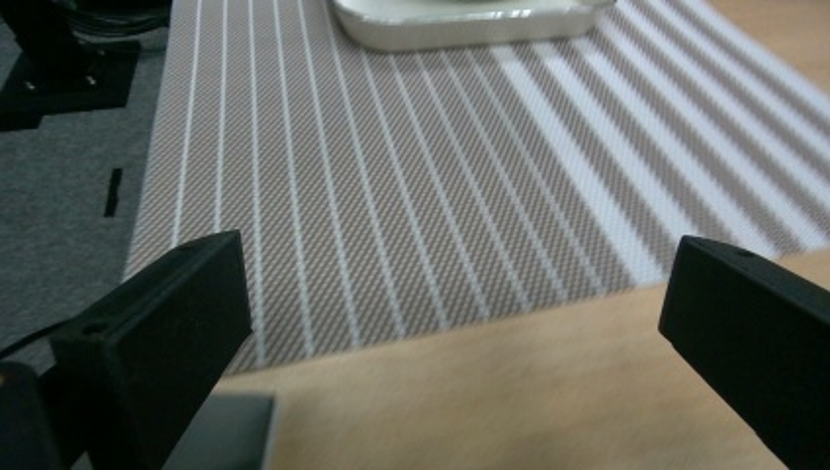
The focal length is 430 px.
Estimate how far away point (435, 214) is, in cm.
15.0
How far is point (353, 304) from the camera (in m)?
0.13
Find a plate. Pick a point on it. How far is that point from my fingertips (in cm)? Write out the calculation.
Where the fingertips would meet: at (451, 263), depth ~ 11.4 cm
Plate: at (470, 24), depth ~ 19.9 cm
Forward = object depth - fingertip depth = 19.9 - 11.4 = 8.5 cm
Right of the fingertips ~ 1.7 cm
Down from the fingertips ~ -10.7 cm
Straight-line distance = sqrt(forward**2 + right**2 + down**2) = sqrt(8.5**2 + 1.7**2 + (-10.7)**2) = 13.8 cm
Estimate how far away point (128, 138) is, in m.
1.02
